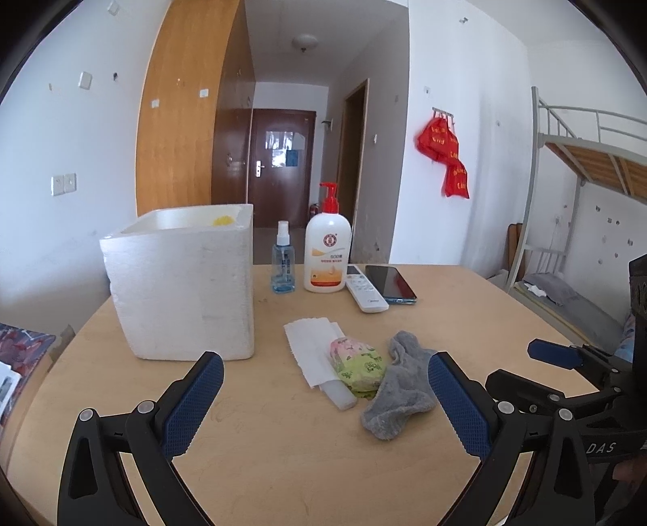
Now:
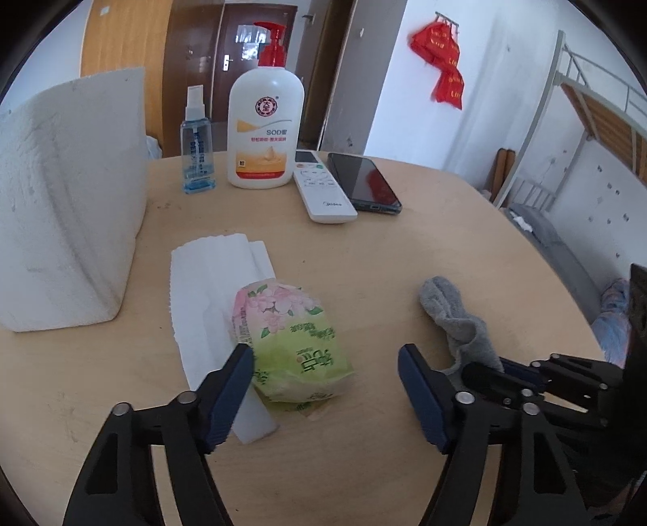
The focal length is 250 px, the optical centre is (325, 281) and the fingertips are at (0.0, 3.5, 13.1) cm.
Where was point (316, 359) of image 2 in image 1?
[374, 366]
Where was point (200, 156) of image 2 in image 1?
[287, 269]
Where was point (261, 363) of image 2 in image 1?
[348, 369]
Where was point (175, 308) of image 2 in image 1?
[296, 350]
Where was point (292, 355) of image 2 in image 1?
[363, 365]
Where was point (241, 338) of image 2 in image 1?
[336, 361]
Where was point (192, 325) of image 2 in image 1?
[309, 356]
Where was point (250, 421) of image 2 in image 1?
[344, 396]
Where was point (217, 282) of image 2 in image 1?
[318, 339]
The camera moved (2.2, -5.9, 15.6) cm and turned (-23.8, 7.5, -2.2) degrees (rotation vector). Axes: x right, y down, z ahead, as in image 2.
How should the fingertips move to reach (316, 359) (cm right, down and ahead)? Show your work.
Same point in image 1: (374, 366)
Lens distortion: small
Without the rotation = (374, 366) rotated by (23.8, -7.5, 2.2) degrees = (338, 260)
Shift in y = 260 - 359 = -99 px
Pixels from centre = 260 - 281 = -21 px
Depth = (focal length * move down - pixels from centre * move ahead) / shift = (250 * (-5.9) - (-21) * 15.6) / (-99) = (-1475 - (-327.6)) / (-99) = -1147.4 / (-99) = 11.6 cm
Right of the camera ~ -0.4 cm
Down from the camera ~ 3.8 cm
Offset = (right, down, depth) - fingertips = (-0.4, 3.8, 11.6) - (0.0, 3.5, 13.1) = (-0.4, 0.3, -1.5) cm
Between the fingers? yes
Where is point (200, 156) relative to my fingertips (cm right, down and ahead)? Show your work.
Same point in image 1: (287, 269)
Lens distortion: too large to triangulate
Estimated depth ~ 22.8 cm
Right of the camera ~ -13.9 cm
Down from the camera ~ -14.0 cm
Offset = (right, down, depth) - fingertips = (-13.9, -14.0, 22.8) - (0.0, 3.5, 13.1) = (-13.9, -17.5, 9.7) cm
Between the fingers? no
